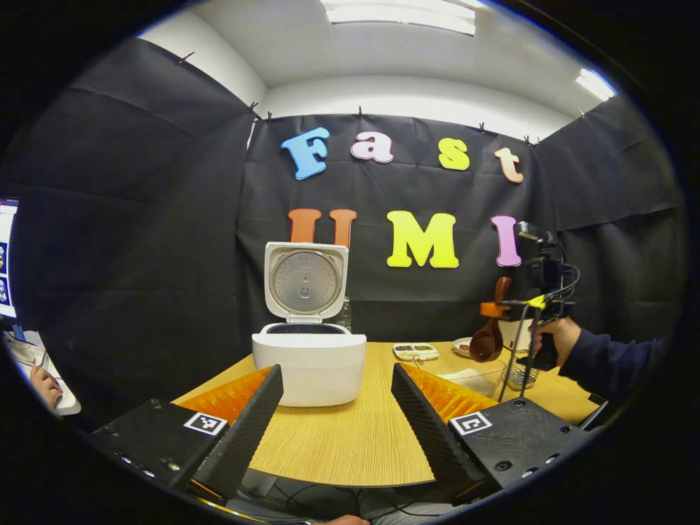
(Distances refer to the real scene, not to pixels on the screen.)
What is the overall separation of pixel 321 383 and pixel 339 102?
1.80 meters

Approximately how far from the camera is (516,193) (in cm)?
95.8

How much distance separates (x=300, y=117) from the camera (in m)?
1.11

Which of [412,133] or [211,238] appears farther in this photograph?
[412,133]

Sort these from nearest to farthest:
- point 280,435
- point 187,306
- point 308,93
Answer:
point 280,435 < point 187,306 < point 308,93

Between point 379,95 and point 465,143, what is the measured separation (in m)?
0.92

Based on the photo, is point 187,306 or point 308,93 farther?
point 308,93

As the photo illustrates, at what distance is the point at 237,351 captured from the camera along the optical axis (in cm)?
97.7

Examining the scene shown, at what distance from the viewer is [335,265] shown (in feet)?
2.19

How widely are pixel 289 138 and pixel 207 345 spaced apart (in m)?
1.27

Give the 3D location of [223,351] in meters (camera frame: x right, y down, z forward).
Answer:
(-0.589, 0.472, 0.896)

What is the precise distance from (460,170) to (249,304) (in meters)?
1.33

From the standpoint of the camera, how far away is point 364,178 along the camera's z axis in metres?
1.09

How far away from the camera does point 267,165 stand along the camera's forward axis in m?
1.09

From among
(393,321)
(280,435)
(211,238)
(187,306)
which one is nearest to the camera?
(280,435)

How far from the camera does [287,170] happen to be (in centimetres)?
110.1

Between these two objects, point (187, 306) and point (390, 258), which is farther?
point (390, 258)

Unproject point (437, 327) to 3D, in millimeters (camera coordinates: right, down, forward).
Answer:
(405, 338, 988)

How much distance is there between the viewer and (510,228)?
3.139 feet

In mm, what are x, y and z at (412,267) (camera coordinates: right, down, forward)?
(286, 28, 1039)

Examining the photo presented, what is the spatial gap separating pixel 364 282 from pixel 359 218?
34.1 cm

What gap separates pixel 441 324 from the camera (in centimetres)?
98.5

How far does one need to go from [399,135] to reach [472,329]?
3.968 ft
